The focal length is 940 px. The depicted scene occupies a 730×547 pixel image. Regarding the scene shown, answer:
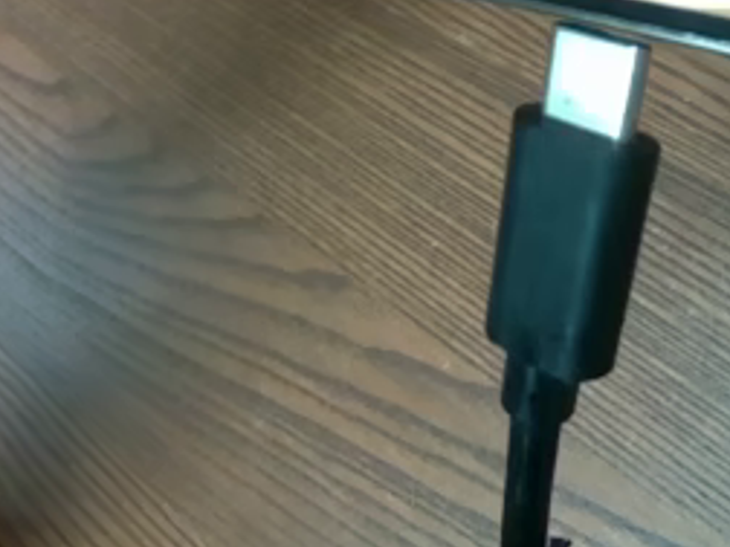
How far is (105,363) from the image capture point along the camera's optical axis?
16.30 inches

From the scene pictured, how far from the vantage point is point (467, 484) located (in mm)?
310

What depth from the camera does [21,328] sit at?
17.62 inches

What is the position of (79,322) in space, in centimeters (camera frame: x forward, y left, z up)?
(42.6, 11.8, -2.1)

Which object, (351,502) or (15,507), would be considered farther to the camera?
(15,507)

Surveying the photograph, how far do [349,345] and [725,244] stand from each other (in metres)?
0.14

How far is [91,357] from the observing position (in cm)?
42.0

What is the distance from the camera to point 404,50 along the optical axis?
0.34 metres

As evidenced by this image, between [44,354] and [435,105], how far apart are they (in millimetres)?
216

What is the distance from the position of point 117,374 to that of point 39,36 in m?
0.16

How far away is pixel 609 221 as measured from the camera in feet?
0.26

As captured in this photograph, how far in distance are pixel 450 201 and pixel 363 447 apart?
3.61 inches

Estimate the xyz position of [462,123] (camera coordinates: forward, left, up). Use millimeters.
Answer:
(323, -34, 52)

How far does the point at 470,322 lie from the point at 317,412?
0.232 ft

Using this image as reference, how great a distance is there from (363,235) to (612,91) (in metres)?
0.27

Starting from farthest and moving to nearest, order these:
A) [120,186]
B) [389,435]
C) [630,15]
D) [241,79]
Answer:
[120,186], [241,79], [389,435], [630,15]

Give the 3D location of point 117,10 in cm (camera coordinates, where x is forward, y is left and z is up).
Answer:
(42.9, 10.4, 11.3)

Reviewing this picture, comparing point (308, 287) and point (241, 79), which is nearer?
point (308, 287)

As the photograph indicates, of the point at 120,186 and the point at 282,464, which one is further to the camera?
the point at 120,186

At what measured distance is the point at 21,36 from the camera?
465mm

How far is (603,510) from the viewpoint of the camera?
281 mm

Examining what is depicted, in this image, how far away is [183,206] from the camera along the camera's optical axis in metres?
0.40

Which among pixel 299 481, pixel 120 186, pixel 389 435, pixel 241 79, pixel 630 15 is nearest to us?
pixel 630 15
